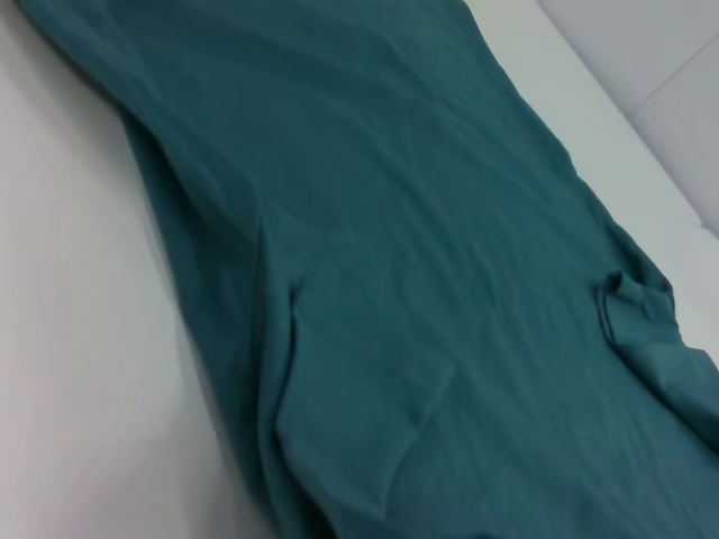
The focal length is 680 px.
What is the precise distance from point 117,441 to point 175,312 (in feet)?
0.199

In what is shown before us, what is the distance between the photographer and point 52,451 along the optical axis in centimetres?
20.4

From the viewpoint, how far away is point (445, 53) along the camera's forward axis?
0.647 metres

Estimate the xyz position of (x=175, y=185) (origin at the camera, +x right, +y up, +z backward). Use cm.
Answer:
(-7.7, 3.9, -30.1)

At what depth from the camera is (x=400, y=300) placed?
34.8cm

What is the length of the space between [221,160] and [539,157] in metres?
0.401

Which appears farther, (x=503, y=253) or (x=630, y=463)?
(x=503, y=253)

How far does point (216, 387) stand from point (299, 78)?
10.13 inches

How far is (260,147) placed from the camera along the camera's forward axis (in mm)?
369

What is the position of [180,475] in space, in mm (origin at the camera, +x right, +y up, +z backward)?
(-56, -66, -224)

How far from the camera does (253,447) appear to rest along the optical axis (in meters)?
0.243

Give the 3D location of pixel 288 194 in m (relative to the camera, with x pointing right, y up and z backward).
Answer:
(-0.033, 0.041, -0.356)

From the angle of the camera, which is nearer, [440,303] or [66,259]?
[66,259]

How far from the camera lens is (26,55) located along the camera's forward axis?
0.307 meters

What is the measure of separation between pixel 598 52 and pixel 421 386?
876 mm

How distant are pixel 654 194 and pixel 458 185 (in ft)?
1.413

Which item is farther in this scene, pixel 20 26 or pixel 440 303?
pixel 440 303

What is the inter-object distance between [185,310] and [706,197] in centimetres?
83.1

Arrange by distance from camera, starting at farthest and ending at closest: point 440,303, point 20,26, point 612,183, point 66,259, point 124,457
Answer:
1. point 612,183
2. point 440,303
3. point 20,26
4. point 66,259
5. point 124,457

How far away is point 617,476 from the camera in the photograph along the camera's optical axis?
14.69 inches

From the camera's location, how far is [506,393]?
1.160 feet

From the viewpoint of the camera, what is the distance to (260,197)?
29.4cm

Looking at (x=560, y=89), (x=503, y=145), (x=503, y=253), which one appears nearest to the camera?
(x=503, y=253)
